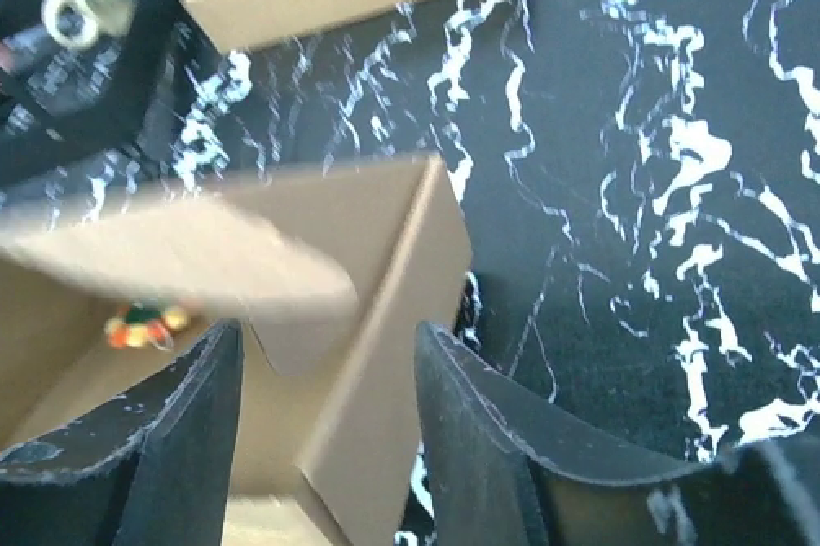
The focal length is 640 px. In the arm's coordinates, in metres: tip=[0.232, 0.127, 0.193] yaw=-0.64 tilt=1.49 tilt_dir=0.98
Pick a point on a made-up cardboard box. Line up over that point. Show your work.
Made-up cardboard box: pixel (330, 450)
Spot straight below the gripper: (525, 500)
Error right in the picture ≈ -0.026 m
Error up in the picture ≈ -0.009 m (measured parallel to the ground, though from here the point appears above the landing spot)
Picture right, in the arm's axes = (cos(yaw), sin(yaw)) = (cos(-0.64), sin(-0.64)) = (0.802, -0.597)
Picture up, in the arm's axes = (-sin(yaw), cos(yaw)) = (0.597, 0.802)
Move = error right × picture right + error up × picture up = -0.026 × (0.802, -0.597) + (-0.009) × (0.597, 0.802) = (-0.026, 0.008) m
New position = tip + move = (0.232, 0.127) + (-0.026, 0.008) = (0.206, 0.135) m
Length of the move = √((-0.026)² + 0.008²) = 0.027 m
Lined up to begin with (within 0.02 m)? 0.027 ≥ 0.02, so no
